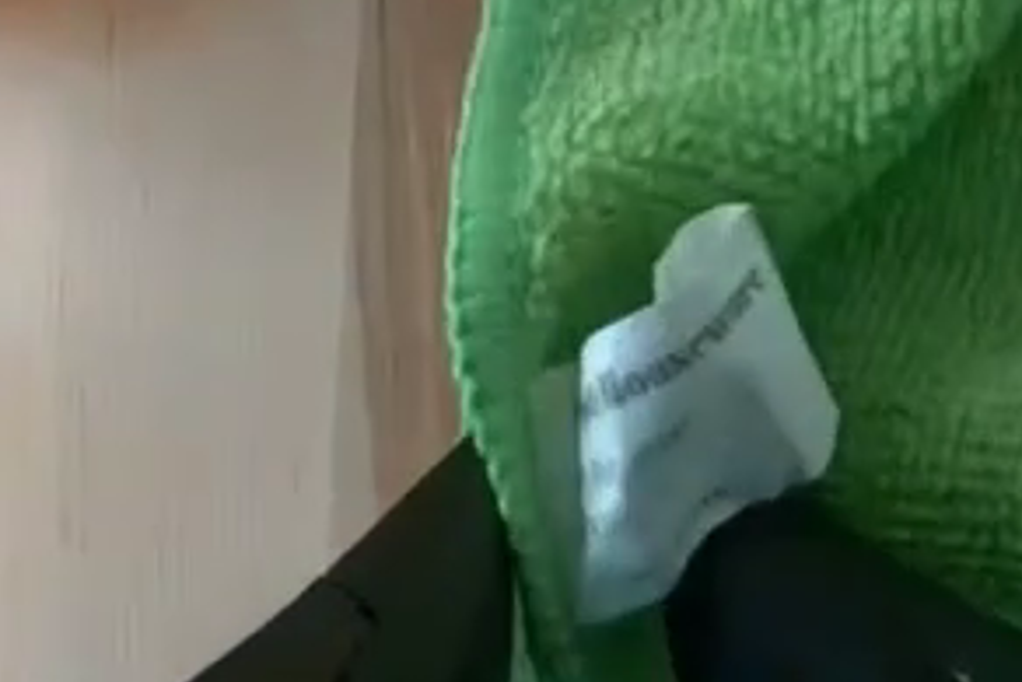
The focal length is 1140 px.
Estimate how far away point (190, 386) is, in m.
0.141
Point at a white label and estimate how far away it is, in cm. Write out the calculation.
Pixel: (698, 403)
Opposite edges: (579, 412), (838, 412)
Size in the image = 838 - 579 = 259 px
Physical size ~ 2.0 cm
Distance = focal length * physical size / size in the image = 1140 * 2.0 / 259 = 8.8 cm
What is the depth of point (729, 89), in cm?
8.7
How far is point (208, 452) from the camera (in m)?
0.142
